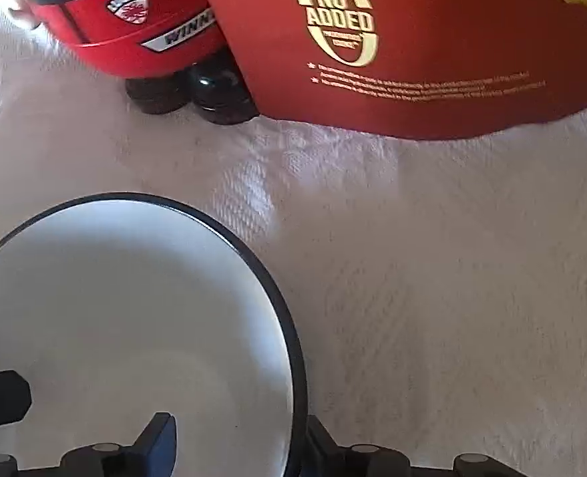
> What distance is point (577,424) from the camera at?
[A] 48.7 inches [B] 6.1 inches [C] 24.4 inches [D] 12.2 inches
[B] 6.1 inches
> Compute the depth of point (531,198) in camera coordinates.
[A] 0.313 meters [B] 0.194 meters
[B] 0.194 meters
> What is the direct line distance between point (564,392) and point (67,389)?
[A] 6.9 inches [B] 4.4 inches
[A] 6.9 inches
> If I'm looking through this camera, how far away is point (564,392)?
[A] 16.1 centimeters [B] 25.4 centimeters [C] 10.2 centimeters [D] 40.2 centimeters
[A] 16.1 centimeters
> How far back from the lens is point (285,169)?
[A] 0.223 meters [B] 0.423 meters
[A] 0.223 meters
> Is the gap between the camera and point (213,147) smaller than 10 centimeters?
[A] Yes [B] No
[B] No
